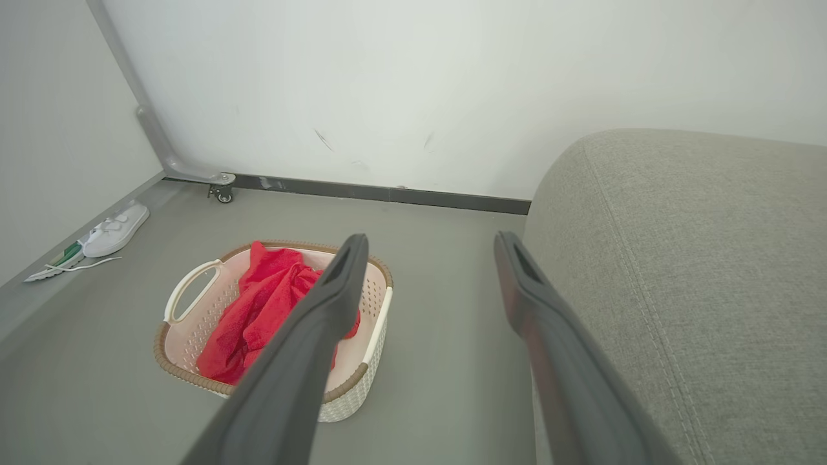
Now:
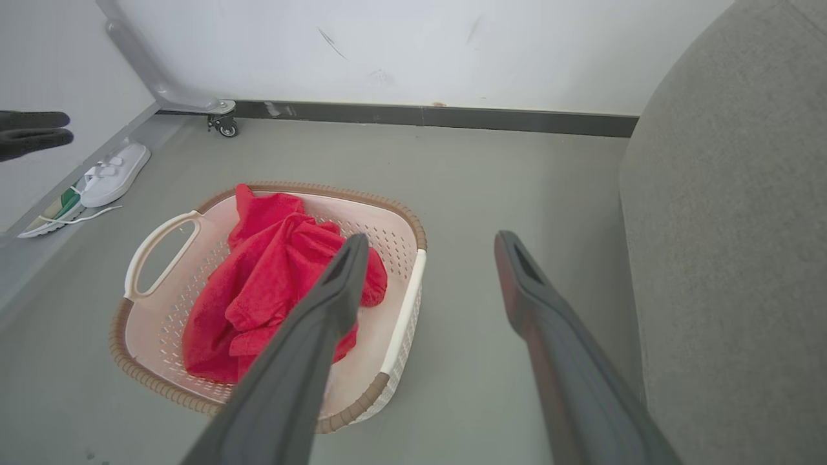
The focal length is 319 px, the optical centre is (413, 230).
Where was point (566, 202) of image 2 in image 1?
[494, 262]
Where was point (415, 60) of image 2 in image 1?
[385, 156]
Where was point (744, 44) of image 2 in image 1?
[565, 171]
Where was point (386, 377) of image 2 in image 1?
[366, 366]
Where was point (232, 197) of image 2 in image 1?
[247, 251]
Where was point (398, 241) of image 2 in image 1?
[371, 286]
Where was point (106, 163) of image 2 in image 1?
[112, 219]
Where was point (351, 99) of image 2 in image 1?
[333, 179]
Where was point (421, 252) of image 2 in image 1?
[389, 288]
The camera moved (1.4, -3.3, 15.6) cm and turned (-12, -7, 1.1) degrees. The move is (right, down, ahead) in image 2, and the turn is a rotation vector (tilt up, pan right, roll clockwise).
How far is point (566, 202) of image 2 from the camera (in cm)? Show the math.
Same point in image 1: (494, 262)
Lens distortion: small
Without the rotation = (494, 262) rotated by (12, 7, -1.1) degrees = (537, 193)
Parallax in x = 537 − 566 = -29 px
Pixels from centre = 537 − 413 = 124 px
Depth = (focal length × move right − pixels from centre × move ahead) ÷ parallax = (319 × 1.4 − 124 × 15.6) ÷ (-29) = (446.6 − 1934.4) ÷ (-29) = -1487.8 ÷ (-29) = 51.3 cm
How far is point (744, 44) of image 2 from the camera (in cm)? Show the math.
Same point in image 1: (565, 171)
Lens distortion: too large to triangulate
Depth by eye ≈ 20.4 cm
